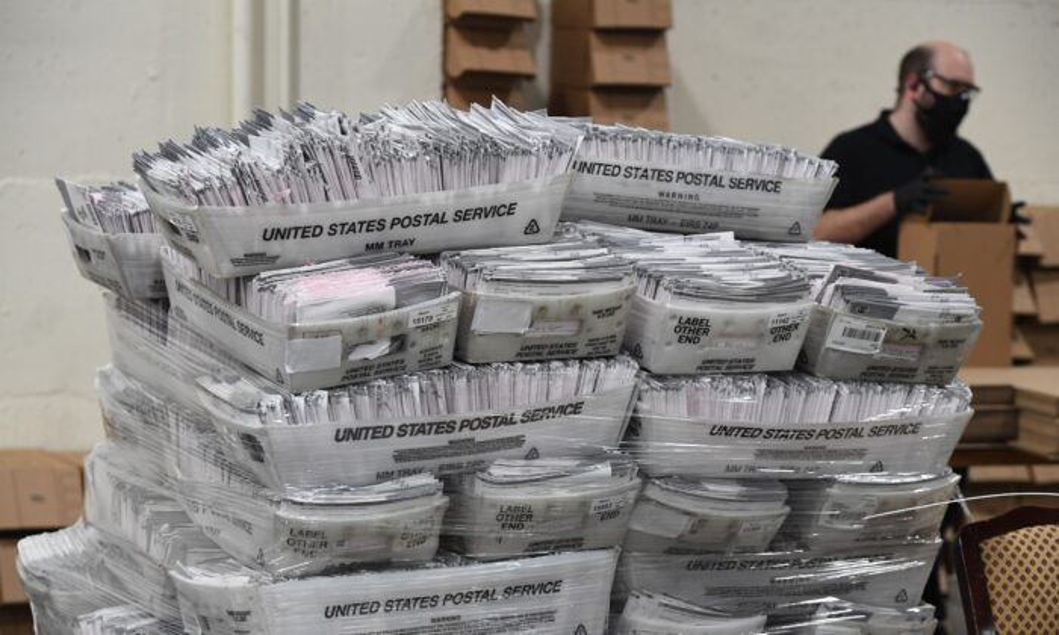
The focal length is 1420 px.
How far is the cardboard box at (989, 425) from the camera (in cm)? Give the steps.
Endpoints: (965, 429), (1018, 426)
True span ≈ 17.1 cm
Span in the image = √((1018 - 965)² + (429 - 426)²) = 53 px
Depth = focal length × true span / span in the image = 1420 × 17.1 / 53 = 458.2 cm
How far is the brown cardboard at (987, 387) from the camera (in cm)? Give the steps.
Endpoints: (960, 375), (1011, 375)
True span ≈ 16.6 cm
Span in the image = 1011 - 960 = 51 px
Depth = focal length × true span / span in the image = 1420 × 16.6 / 51 = 462.2 cm
